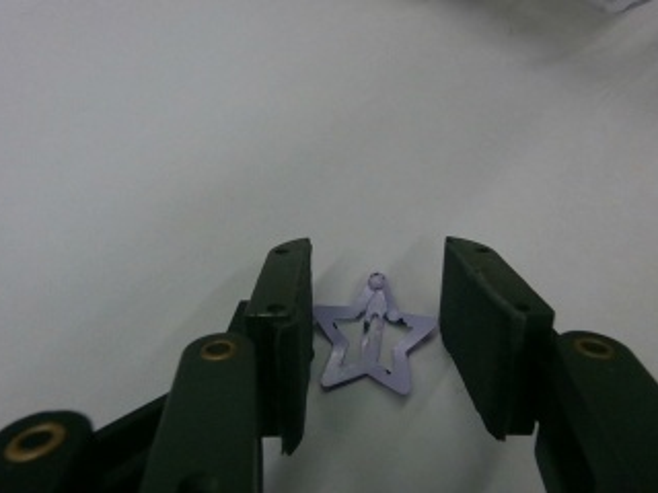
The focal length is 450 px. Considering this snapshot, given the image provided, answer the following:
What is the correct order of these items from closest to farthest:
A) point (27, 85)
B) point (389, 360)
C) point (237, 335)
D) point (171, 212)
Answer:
point (237, 335) < point (389, 360) < point (171, 212) < point (27, 85)

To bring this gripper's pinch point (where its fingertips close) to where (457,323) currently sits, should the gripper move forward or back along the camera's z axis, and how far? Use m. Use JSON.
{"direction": "back", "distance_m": 0.027}

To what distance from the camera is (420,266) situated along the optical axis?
0.394 ft

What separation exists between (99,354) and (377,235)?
77 millimetres

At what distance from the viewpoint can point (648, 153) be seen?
0.138 m

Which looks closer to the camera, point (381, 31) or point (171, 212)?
point (171, 212)

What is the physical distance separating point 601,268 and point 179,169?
125 mm

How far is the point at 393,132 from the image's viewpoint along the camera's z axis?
0.144m

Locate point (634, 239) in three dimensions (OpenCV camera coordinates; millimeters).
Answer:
(86, -2, 123)

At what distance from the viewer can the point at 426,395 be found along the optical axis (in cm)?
10.3

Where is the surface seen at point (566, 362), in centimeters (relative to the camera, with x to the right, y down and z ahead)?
(3.4, 1.7, 6.3)

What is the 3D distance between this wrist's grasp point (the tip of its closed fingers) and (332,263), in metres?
0.015

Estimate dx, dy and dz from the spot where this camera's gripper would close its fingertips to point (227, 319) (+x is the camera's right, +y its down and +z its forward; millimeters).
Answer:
(-39, 11, 1)

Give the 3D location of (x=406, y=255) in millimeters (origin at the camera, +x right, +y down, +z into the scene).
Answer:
(21, 3, 122)

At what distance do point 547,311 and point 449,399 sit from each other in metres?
0.044

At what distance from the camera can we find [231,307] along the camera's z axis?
0.378ft

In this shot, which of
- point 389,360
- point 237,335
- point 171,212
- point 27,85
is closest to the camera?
point 237,335

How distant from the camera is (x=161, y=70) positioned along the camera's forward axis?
0.160 m

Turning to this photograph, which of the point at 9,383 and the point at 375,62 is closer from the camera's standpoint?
the point at 9,383

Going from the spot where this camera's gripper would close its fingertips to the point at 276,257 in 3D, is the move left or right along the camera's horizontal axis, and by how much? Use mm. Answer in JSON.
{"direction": "left", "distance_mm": 23}

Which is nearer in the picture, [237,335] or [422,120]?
[237,335]

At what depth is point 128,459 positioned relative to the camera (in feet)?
0.208

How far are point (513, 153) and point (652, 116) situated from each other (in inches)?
2.10

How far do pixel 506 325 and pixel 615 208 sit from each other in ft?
0.276

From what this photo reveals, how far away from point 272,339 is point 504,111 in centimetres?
11.9

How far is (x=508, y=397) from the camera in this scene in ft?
0.234

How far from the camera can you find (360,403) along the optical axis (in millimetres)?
103
